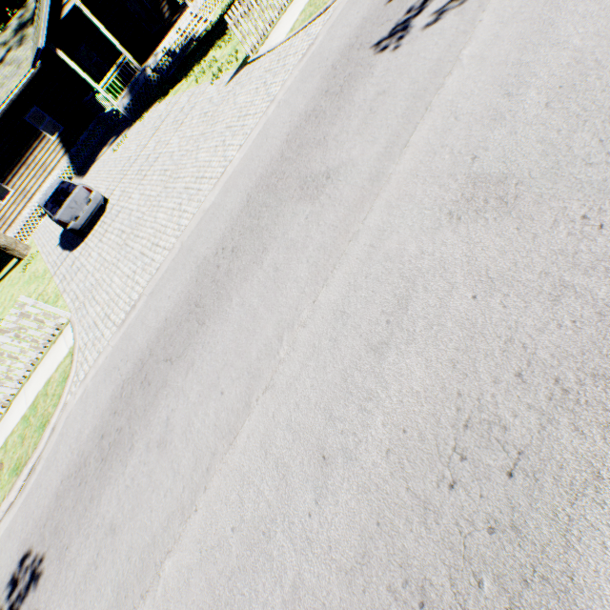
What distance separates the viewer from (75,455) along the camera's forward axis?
18.6 feet

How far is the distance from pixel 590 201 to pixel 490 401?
81.5 inches

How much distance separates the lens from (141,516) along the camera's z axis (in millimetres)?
4109

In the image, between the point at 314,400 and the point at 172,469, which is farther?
the point at 172,469

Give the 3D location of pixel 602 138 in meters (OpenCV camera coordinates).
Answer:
(2.91, -1.62, 2.98)

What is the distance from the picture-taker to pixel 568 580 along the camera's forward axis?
6.33ft

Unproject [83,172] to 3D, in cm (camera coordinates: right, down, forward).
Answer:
(-1449, -863, 1994)

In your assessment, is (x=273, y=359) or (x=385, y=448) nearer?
(x=385, y=448)

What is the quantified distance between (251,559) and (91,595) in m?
2.73

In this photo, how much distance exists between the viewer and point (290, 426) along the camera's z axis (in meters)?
3.48

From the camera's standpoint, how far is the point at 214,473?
3.77m

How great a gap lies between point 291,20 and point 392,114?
775cm

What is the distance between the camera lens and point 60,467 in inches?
227

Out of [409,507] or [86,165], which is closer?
[409,507]

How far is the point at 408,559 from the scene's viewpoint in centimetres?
240

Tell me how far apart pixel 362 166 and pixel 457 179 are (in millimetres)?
1566

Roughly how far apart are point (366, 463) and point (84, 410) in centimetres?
611

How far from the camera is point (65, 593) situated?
428 centimetres

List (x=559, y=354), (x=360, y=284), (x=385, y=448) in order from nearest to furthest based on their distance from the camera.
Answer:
(x=559, y=354) → (x=385, y=448) → (x=360, y=284)

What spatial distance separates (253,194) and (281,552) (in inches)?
227

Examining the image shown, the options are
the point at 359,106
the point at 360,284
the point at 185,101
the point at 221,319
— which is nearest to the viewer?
the point at 360,284

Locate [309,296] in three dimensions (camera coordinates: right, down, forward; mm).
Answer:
(59, -111, 4184)

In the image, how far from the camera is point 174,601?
3316 millimetres
